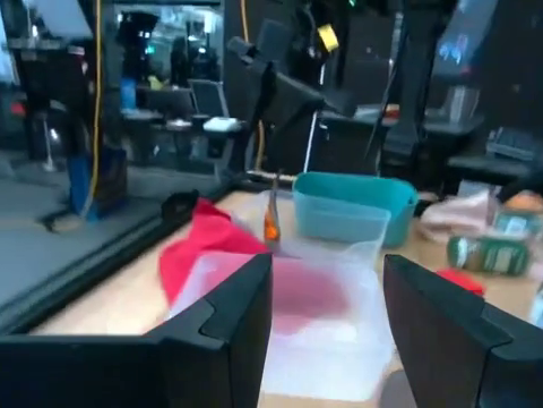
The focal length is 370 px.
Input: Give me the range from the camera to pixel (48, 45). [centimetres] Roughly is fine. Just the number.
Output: 220
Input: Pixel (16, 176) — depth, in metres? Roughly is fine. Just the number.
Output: 3.69
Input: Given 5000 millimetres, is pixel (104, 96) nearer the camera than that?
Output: Yes
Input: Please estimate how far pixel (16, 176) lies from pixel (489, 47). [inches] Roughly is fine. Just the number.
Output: 171
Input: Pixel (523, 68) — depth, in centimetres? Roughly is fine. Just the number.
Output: 263
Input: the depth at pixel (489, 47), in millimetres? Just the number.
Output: 2605
